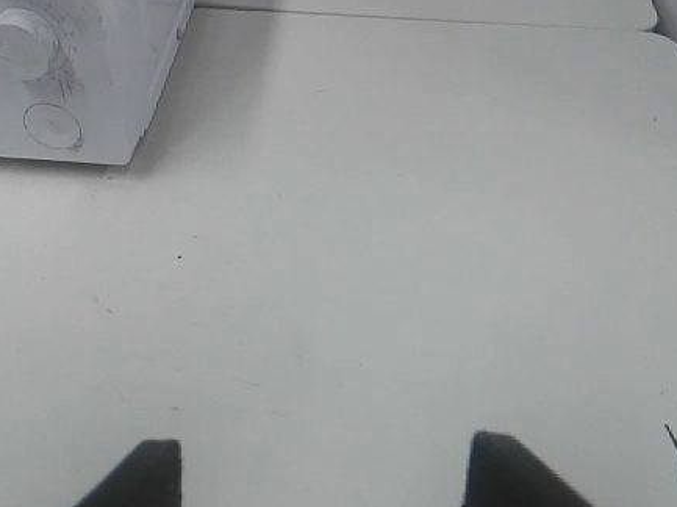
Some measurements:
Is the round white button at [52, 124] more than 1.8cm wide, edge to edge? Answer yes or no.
yes

